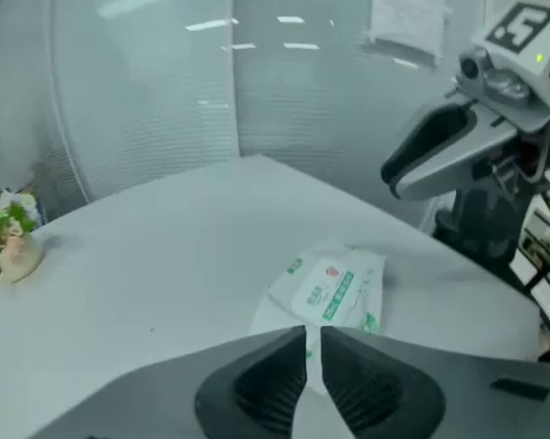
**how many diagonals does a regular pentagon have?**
a regular pentagon has five diagonals.

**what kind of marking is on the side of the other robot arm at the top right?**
it has a black and white square marker, like a printed tag.

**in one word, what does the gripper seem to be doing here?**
grasping

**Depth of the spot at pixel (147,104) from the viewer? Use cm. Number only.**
77.6

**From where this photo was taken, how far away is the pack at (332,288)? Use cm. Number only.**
22.4

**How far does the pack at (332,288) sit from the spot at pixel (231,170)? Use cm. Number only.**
57.1

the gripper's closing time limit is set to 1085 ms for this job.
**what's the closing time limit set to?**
1085 ms

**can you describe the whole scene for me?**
a gripper is reaching over a white table toward a white packet with green print. another robot arm hangs in at the right, and there's a small pot of flowers at the left edge. frosted glass panels stand behind the table.

